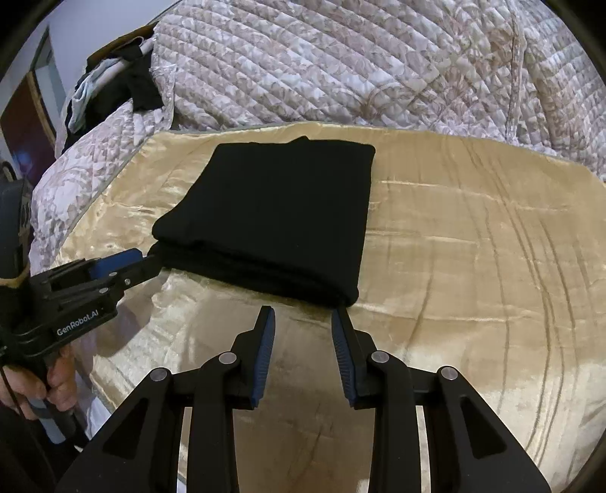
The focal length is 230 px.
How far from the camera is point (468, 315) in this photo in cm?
10.8

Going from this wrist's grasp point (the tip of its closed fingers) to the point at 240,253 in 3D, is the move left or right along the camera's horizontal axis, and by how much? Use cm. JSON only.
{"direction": "left", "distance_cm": 4.1}

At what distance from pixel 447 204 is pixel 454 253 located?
0.056m

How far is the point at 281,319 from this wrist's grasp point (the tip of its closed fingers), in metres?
0.015

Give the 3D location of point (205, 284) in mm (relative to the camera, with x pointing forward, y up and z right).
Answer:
(165, -24, -74)

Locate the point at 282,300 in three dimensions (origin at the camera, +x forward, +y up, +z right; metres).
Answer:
(0.144, -0.030, -0.012)

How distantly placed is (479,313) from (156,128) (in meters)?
0.627

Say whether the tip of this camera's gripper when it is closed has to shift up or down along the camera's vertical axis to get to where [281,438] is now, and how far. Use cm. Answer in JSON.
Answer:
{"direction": "down", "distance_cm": 5.6}

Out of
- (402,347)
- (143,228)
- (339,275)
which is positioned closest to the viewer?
(402,347)

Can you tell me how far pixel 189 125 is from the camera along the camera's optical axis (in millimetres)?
426

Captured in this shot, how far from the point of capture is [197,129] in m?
0.429

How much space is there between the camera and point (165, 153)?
0.372m

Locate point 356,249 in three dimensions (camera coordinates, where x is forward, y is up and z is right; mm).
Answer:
(143, 3, 35)

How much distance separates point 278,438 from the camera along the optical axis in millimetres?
89

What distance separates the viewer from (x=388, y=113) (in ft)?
1.037

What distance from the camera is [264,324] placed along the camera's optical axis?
0.099 m

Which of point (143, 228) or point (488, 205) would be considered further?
point (143, 228)

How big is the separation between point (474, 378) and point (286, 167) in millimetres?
211

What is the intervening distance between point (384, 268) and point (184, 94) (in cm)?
52.7

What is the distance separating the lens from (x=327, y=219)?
157 mm

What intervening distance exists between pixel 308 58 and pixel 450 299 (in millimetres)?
412

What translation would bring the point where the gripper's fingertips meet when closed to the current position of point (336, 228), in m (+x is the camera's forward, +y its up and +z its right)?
(0.023, 0.053, 0.022)

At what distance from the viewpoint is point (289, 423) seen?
9.4 cm

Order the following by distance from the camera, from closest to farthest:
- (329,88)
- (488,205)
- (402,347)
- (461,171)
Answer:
(402,347), (488,205), (461,171), (329,88)

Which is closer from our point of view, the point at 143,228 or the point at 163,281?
the point at 163,281

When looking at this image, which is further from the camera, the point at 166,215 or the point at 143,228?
the point at 143,228

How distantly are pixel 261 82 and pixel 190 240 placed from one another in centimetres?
35.3
